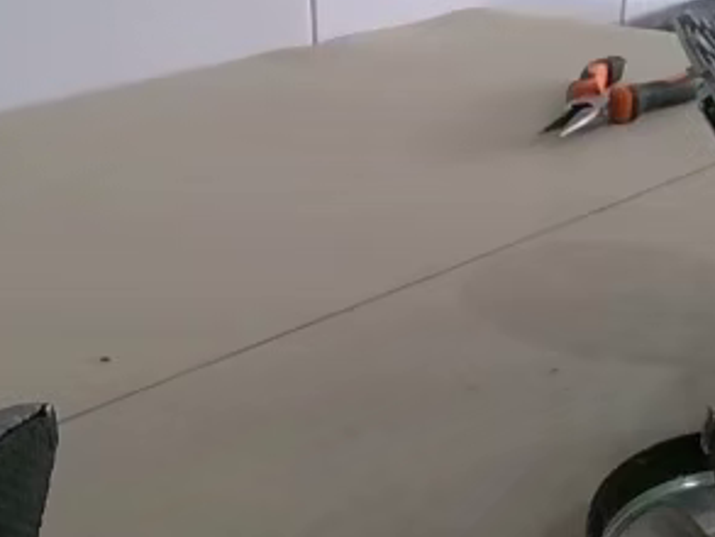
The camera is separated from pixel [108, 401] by twenty-nine centimetres.
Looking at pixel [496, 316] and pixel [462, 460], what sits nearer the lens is pixel [462, 460].
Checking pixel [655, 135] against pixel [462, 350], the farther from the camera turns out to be pixel [655, 135].
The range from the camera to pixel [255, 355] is thirty-one centimetres.
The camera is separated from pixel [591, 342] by thirty-one centimetres.
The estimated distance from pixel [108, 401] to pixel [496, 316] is thirteen centimetres.
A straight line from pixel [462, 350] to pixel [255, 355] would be seven centimetres long.
